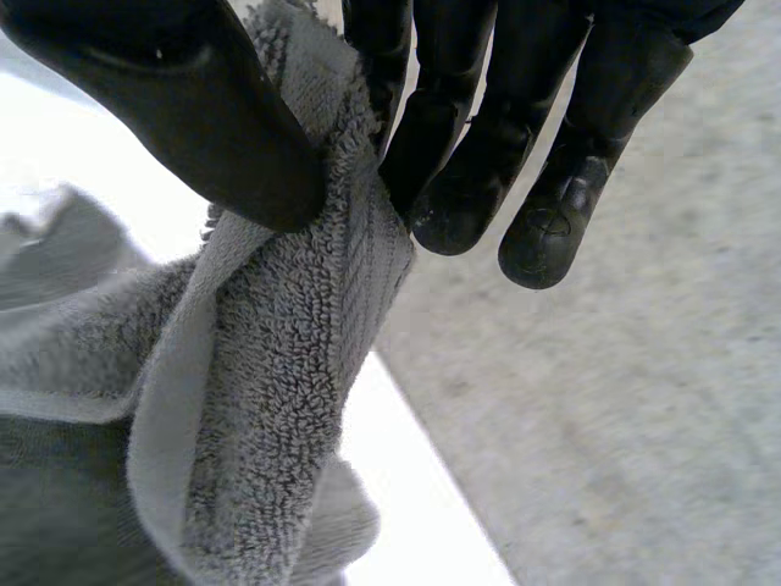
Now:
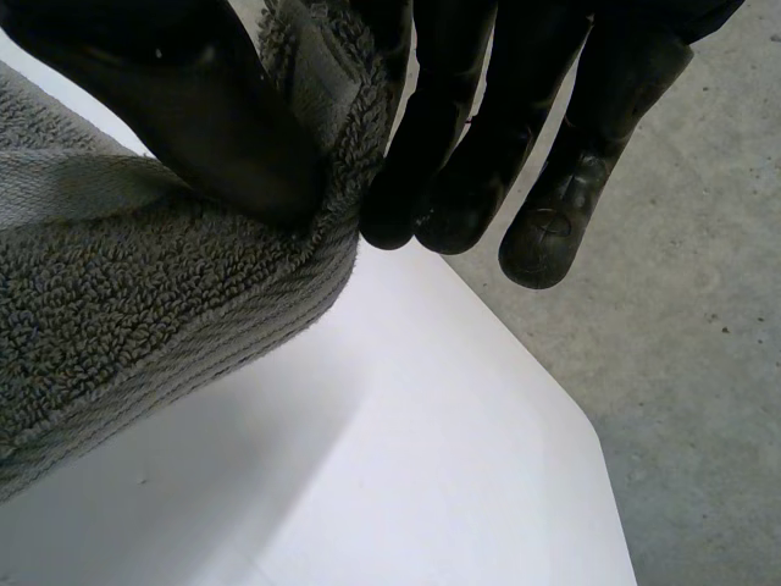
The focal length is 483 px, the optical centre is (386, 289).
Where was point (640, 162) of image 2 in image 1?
[707, 449]
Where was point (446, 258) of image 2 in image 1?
[468, 500]
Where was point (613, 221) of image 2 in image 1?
[671, 510]
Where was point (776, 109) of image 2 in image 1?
out of view
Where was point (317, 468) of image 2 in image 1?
out of view
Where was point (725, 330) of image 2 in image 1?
out of view
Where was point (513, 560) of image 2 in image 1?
out of view
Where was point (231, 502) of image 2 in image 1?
out of view
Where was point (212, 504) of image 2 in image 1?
out of view
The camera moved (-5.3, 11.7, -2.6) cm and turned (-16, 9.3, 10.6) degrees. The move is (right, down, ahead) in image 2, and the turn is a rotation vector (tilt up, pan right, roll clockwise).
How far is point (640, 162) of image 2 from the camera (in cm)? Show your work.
In image 1: (707, 449)
Lens distortion: small
Without the rotation = (707, 449) rotated by (16, -9.3, -10.6) degrees = (605, 255)
Shift in y = 255 - 162 = 93 px
Pixels from centre = 255 - 289 = -34 px
Depth = (focal length * move down - pixels from centre * move ahead) / shift = (483 * 11.7 - (-34) * (-2.6)) / 93 = (5651.1 - 88.4) / 93 = 5562.7 / 93 = 59.8 cm
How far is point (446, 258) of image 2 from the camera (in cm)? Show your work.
In image 1: (468, 500)
Lens distortion: small
Without the rotation = (468, 500) rotated by (16, -9.3, -10.6) degrees = (408, 342)
Shift in y = 342 - 258 = 84 px
Pixels from centre = 342 - 289 = 53 px
Depth = (focal length * move down - pixels from centre * move ahead) / shift = (483 * 11.7 - 53 * (-2.6)) / 84 = (5651.1 - (-137.8)) / 84 = 5788.9 / 84 = 68.9 cm
